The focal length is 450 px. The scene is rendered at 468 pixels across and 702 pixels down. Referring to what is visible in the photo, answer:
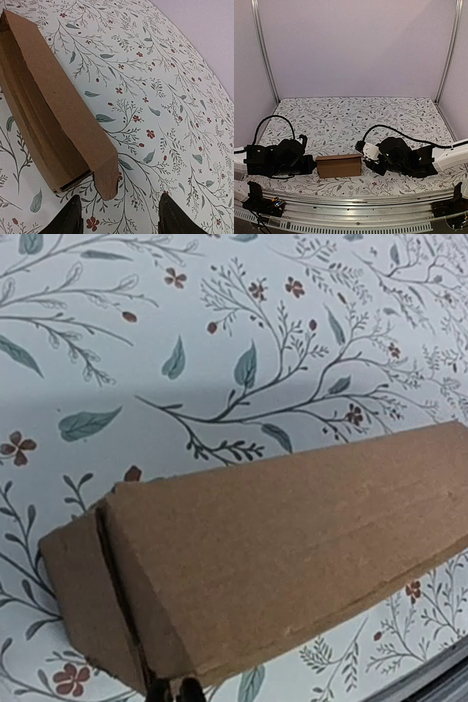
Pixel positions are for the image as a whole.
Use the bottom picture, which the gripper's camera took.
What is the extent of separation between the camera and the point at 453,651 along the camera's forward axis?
322mm

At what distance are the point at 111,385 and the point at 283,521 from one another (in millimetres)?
129

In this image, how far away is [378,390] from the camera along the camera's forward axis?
0.32 metres

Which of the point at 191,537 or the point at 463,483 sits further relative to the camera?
the point at 463,483

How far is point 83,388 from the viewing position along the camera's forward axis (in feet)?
0.66

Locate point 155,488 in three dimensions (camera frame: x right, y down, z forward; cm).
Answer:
(-1.9, 0.5, 11.0)

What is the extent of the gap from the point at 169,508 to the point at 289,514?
0.03 m

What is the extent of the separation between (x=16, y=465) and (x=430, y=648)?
1.007 ft

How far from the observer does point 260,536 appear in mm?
108

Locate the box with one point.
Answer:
(284,540)

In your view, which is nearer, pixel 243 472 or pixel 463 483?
pixel 243 472

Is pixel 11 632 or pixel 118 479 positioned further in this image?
pixel 118 479

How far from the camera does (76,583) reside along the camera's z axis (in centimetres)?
13.7

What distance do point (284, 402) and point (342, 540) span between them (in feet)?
0.53

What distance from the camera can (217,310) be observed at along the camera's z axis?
0.828 feet

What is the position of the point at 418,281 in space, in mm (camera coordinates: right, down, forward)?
(189, -184, 401)

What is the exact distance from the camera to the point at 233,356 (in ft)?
0.82

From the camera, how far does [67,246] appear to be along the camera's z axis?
8.22 inches
